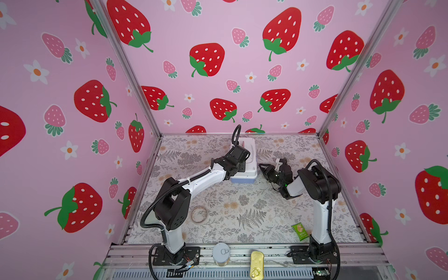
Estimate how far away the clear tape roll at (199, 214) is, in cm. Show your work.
Edge pixels: (199, 205), (199, 222)
True span ≈ 8.3 cm
Span in pixels = 222 − 205 = 17 px
Focal length ≈ 170 px
Depth = focal length × true span / span in pixels = 170 × 8.3 / 17 = 83.0 cm
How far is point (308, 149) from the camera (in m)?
1.161
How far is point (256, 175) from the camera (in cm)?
93.0
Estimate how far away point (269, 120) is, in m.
1.193
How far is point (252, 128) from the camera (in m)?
1.247
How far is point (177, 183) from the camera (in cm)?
50.6
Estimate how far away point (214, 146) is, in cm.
117.1
